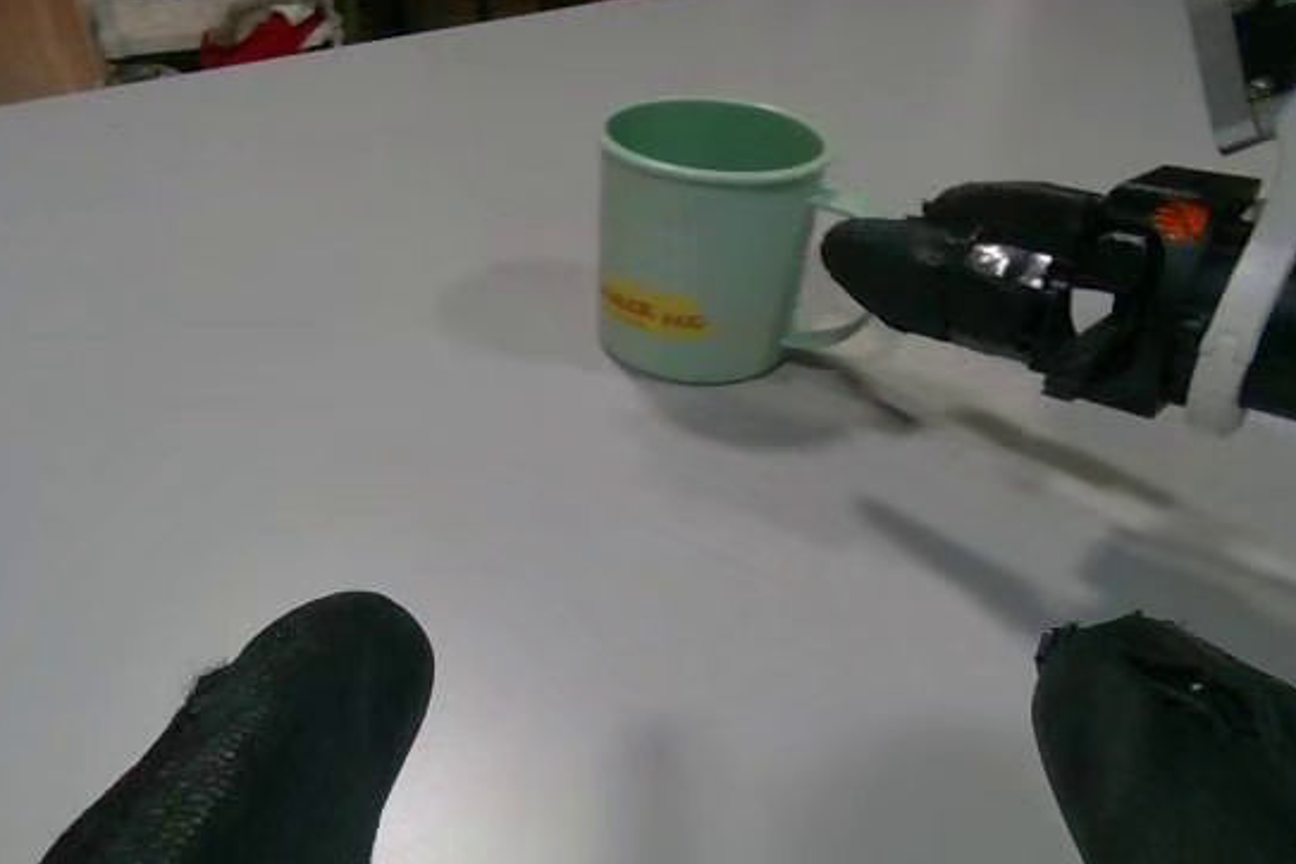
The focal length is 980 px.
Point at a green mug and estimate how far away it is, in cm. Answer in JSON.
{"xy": [712, 180], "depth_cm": 30.6}
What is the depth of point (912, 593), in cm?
27.7
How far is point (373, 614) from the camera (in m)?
0.093
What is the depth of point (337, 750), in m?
0.077
